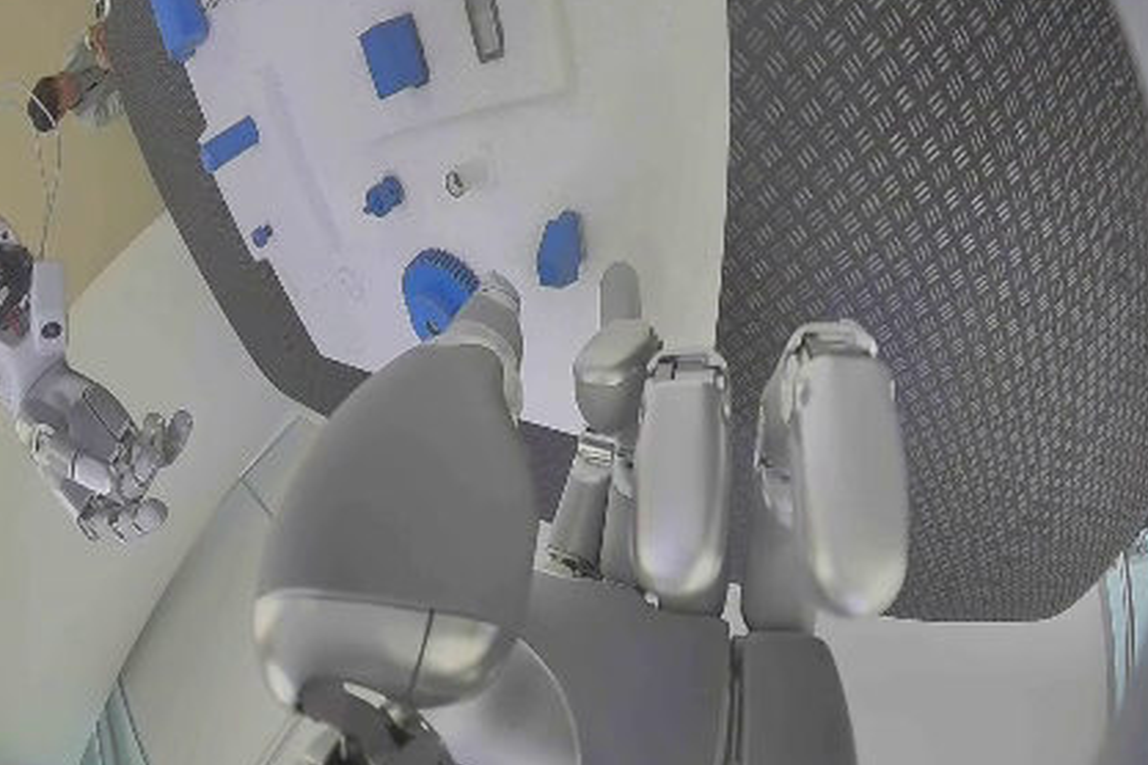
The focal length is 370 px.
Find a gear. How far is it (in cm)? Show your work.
Position in the image: (436, 287)
Edges: (411, 316), (457, 257)
Apparent size = sqrt((457 - 411)^2 + (316 - 257)^2) = 75 px
Real size ≈ 4.0 cm
Depth = focal length * real size / apparent size = 370 * 4.0 / 75 = 19.7 cm
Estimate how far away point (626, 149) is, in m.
0.123
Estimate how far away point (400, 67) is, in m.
0.116
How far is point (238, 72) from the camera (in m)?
0.179
